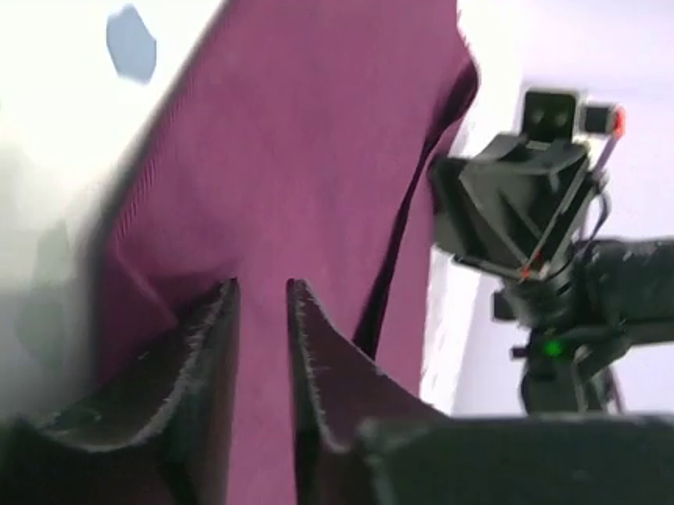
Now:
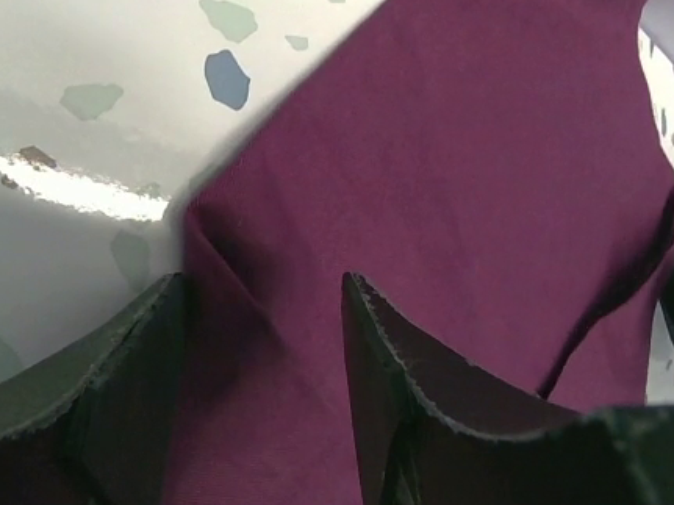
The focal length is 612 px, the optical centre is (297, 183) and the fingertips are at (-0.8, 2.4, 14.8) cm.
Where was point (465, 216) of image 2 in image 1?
[342, 140]
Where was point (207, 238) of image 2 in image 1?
[126, 264]
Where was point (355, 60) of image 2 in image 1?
out of view
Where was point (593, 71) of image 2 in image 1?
out of view
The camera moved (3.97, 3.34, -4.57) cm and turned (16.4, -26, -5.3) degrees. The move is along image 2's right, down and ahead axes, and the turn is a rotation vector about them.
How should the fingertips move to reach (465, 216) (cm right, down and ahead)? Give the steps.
Same point in image 1: (342, 140)
Lens distortion: small
Without the rotation = (342, 140) rotated by (-16.4, 26, 5.3) degrees = (656, 348)
Disparity in x = 656 - 465 = 191 px
Pixels from centre = 656 - 297 = 359 px
Depth = (focal length * move right - pixels from centre * move ahead) / disparity = (612 * 3.97 - 359 * (-4.57)) / 191 = (2429.64 - (-1640.63)) / 191 = 4070.27 / 191 = 21.3 cm
Right of the camera = (x - centre x) * depth / focal length = (465 - 297) * 21.3 / 612 = 5.8 cm
Down from the camera = (y - centre y) * depth / focal length = (216 - 183) * 21.3 / 612 = 1.1 cm
From the fingertips = (right, down, depth) - fingertips = (5.8, 1.1, 21.3) - (-0.8, 2.4, 14.8) = (6.6, -1.3, 6.5) cm
Would closing now pinch that exact spot? no
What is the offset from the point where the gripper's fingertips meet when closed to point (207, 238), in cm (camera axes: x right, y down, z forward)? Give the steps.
Same point in image 1: (126, 264)
Lens distortion: small
Without the rotation = (126, 264) rotated by (-16.4, 26, 5.3) degrees = (393, 449)
Disparity in y = 449 - 238 = 211 px
Pixels from centre = 449 - 183 = 266 px
Depth = (focal length * move down - pixels from centre * move ahead) / disparity = (612 * 3.34 - 266 * (-4.57)) / 211 = (2044.08 - (-1215.62)) / 211 = 3259.7 / 211 = 15.4 cm
Right of the camera = (x - centre x) * depth / focal length = (207 - 297) * 15.4 / 612 = -2.3 cm
Down from the camera = (y - centre y) * depth / focal length = (238 - 183) * 15.4 / 612 = 1.4 cm
From the fingertips = (right, down, depth) - fingertips = (-2.3, 1.4, 15.4) - (-0.8, 2.4, 14.8) = (-1.5, -1.0, 0.6) cm
Would closing now pinch that exact spot? maybe
